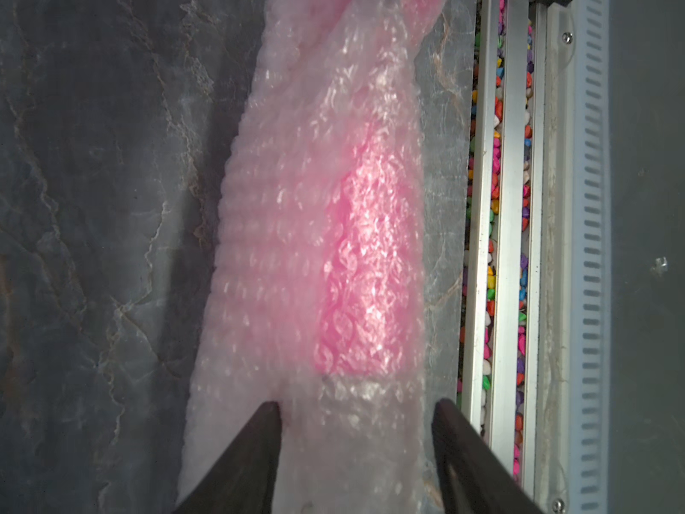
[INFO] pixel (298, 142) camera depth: 10.1 cm
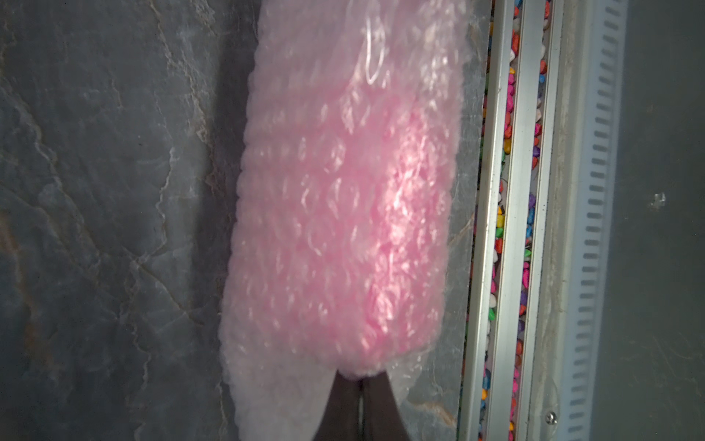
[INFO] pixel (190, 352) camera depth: 13.6 cm
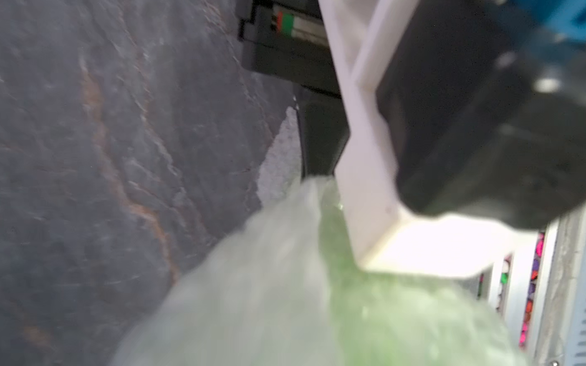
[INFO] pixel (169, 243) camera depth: 22.0 cm
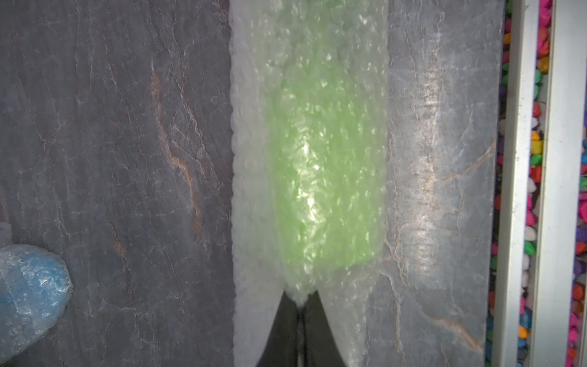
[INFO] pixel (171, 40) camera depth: 20.1 cm
